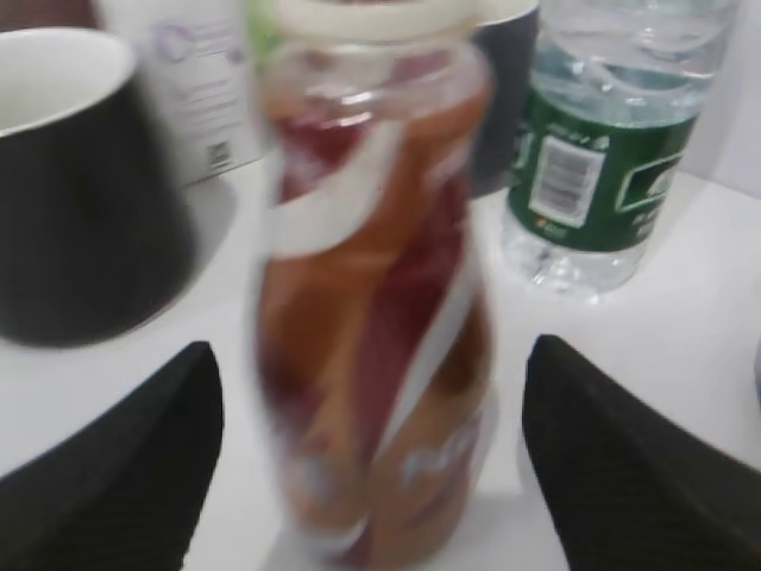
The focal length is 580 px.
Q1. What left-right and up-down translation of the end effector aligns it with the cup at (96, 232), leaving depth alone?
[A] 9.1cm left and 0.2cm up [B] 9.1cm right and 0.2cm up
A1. A

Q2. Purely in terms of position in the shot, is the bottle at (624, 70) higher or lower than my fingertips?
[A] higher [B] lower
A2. A

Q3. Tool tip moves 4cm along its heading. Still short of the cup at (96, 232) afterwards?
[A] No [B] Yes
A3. B

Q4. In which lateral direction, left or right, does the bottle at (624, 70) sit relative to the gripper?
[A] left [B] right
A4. B

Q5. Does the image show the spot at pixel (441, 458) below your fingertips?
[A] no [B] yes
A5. B

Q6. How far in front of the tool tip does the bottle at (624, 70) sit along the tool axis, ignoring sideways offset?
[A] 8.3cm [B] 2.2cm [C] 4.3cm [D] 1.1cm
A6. A

